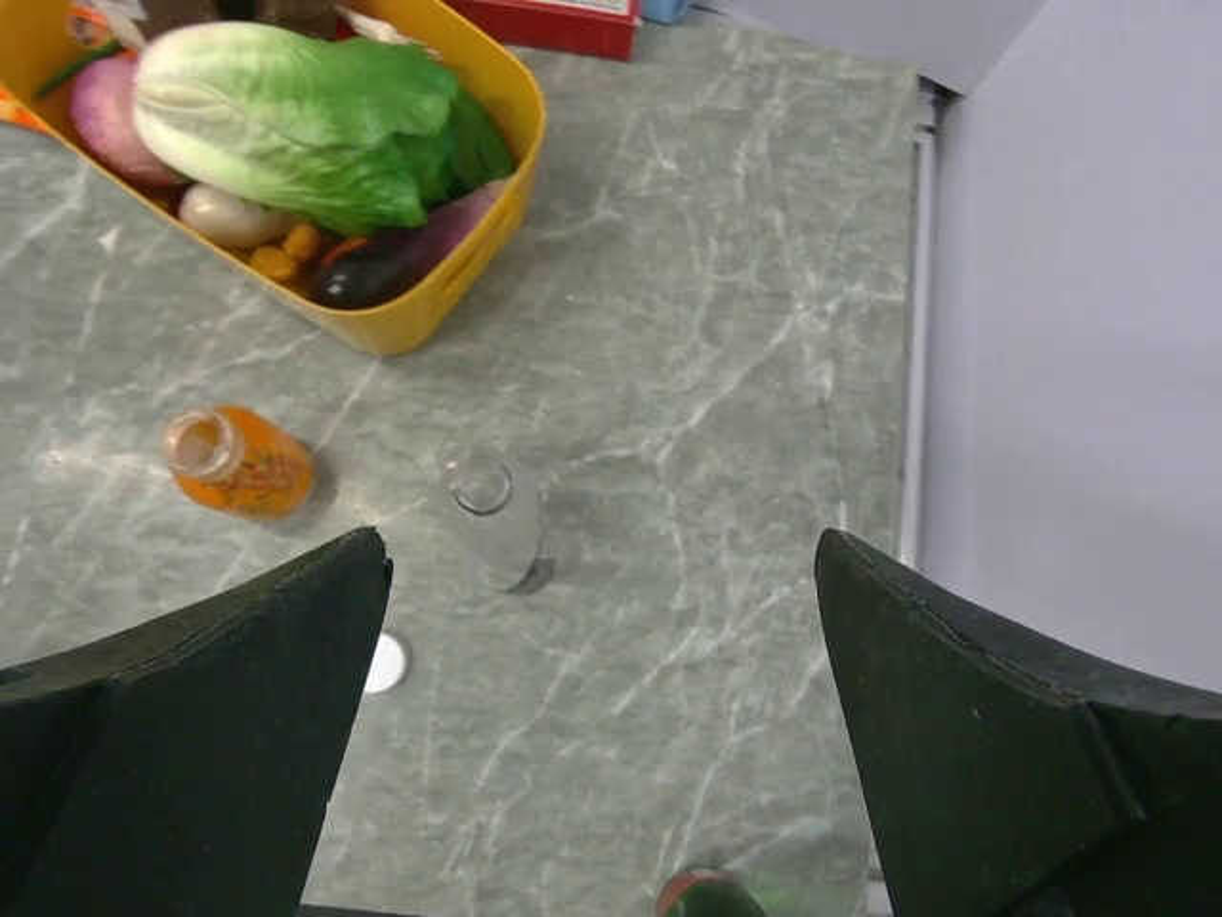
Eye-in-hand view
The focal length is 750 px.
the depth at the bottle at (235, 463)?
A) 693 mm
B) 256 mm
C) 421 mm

C

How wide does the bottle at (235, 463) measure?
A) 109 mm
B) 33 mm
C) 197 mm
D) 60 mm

D

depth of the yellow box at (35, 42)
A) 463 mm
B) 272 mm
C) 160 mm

A

